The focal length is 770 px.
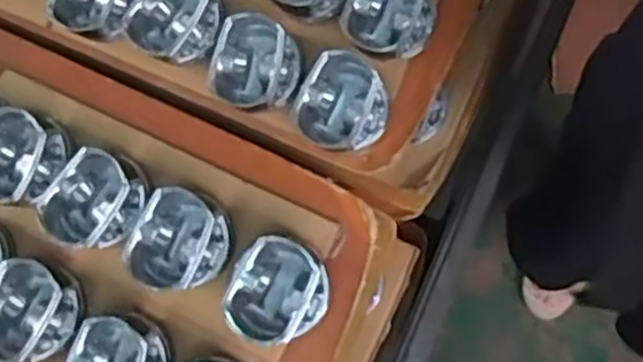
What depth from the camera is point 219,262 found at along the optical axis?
1.979ft

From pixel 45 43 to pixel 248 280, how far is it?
0.30 metres

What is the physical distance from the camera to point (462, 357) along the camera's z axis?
52.31 inches

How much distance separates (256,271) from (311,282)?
0.136ft

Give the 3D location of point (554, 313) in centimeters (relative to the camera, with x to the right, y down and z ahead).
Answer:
(38.7, 21.6, 129.1)

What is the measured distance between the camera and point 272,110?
25.38 inches

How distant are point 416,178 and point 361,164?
2.78 inches

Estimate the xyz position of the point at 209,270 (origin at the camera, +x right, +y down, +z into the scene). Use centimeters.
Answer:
(-8.4, 6.6, 60.1)

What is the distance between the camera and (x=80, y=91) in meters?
0.67

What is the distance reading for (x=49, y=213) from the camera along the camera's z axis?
618mm

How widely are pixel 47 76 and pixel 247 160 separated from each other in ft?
0.65

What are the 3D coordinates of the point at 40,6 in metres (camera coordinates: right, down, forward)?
(-0.256, -0.160, 0.704)

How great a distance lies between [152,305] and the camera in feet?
2.02

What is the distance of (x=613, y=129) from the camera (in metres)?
0.51

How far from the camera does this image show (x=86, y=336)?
581 mm

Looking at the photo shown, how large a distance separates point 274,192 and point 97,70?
0.647 feet

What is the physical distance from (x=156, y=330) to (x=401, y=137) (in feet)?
0.80

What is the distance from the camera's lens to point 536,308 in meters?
1.30
